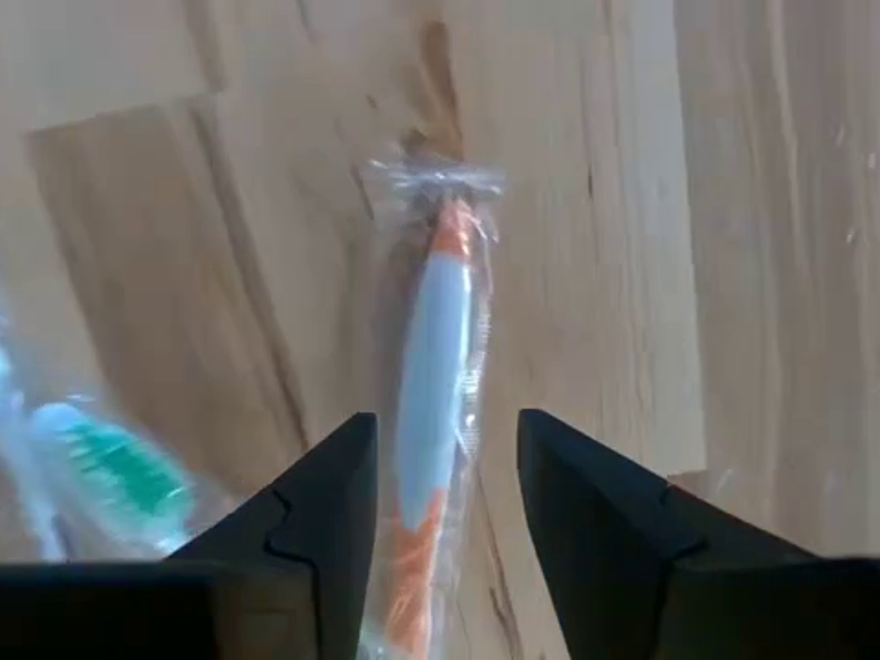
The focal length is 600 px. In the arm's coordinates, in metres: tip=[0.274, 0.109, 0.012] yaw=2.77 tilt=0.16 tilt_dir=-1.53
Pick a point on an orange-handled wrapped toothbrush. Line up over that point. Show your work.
Orange-handled wrapped toothbrush: pixel (431, 367)
Where the gripper would land: (456, 399)
Offset right in the picture ≈ -0.005 m
Offset up in the picture ≈ 0.007 m
Picture right, in the arm's axes = (cos(yaw), sin(yaw)) = (cos(2.77), sin(2.77)) = (-0.932, 0.363)
Picture up, in the arm's axes = (-sin(yaw), cos(yaw)) = (-0.363, -0.932)
Move = offset right × picture right + offset up × picture up = -0.005 × (-0.932, 0.363) + 0.007 × (-0.363, -0.932) = (0.002, -0.008) m
Target = tip + move = (0.274, 0.109) + (0.002, -0.008) = (0.276, 0.101) m
Distance to move = √(0.002² + (-0.008)²) = 0.008 m
Lined up before moving (within 0.02 m)? 0.008 < 0.02, so yes
